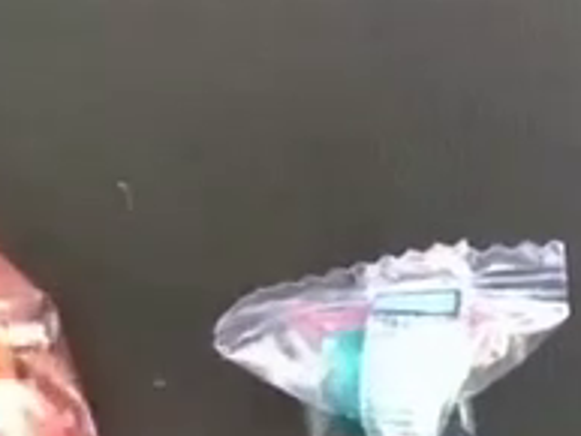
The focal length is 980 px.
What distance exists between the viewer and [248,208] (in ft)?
0.384

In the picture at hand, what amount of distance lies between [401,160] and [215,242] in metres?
0.024

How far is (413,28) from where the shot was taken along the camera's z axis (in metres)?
0.112

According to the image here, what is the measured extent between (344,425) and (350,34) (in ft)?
0.144

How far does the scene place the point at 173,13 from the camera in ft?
0.378

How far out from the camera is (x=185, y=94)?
11.6 cm

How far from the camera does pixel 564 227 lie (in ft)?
0.368

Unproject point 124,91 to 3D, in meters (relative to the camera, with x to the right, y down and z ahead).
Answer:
(-0.019, -0.015, 0.117)

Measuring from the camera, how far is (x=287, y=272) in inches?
4.61

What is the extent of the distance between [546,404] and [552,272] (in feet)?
0.053

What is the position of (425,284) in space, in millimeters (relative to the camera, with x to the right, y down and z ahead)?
(16, 8, 113)

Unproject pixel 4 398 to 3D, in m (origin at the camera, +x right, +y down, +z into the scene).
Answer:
(-0.033, 0.021, 0.114)

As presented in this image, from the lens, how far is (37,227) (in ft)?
0.397

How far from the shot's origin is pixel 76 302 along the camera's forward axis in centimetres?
12.2

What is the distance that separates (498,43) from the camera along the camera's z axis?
0.111 metres

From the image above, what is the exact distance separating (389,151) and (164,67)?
0.028 metres
